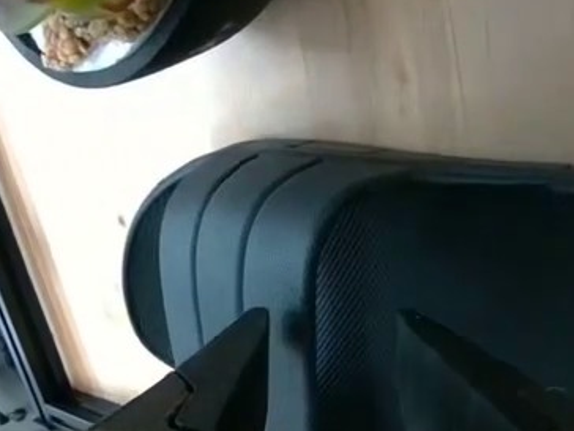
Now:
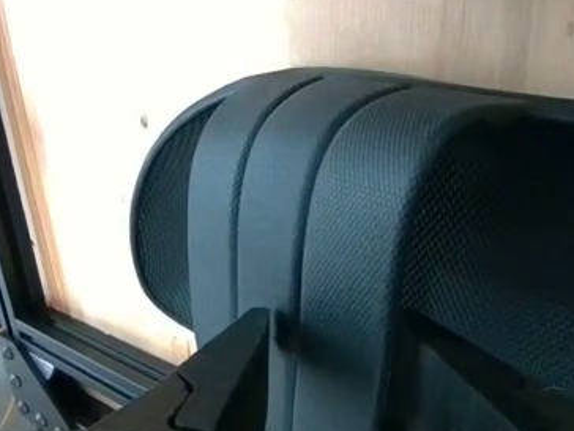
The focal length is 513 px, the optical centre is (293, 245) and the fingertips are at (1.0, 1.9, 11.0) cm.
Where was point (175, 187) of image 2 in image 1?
[150, 259]
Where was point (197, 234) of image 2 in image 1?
[169, 294]
